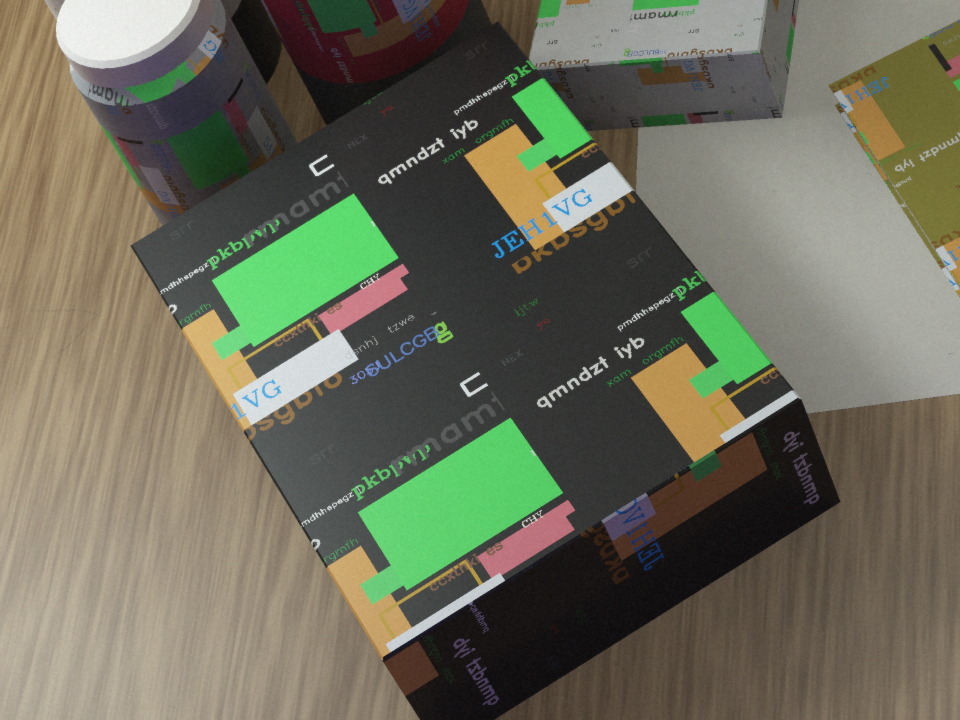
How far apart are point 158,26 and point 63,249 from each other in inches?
5.42

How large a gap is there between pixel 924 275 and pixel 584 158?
126 mm

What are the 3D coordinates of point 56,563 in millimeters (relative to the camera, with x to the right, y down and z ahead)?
(-154, 74, 1105)

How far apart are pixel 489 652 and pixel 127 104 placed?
25.9 centimetres

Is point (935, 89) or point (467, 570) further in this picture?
point (935, 89)

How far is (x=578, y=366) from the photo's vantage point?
1.005m

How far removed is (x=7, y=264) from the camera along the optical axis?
120.3 cm

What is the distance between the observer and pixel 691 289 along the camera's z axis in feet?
3.314

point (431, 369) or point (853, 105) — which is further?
point (853, 105)

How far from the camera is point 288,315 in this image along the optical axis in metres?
1.057

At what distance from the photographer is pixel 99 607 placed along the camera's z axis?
108.7cm

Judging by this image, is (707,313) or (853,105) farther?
(853,105)

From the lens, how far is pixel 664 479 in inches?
38.10

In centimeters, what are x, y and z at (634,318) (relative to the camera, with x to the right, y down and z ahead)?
(5.1, -1.4, 101.0)

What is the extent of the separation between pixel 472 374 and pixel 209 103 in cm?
16.9

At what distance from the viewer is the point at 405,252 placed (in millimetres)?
1058

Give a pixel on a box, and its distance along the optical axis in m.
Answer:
[486, 380], 1.014 m

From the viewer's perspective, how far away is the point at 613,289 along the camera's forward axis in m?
1.020
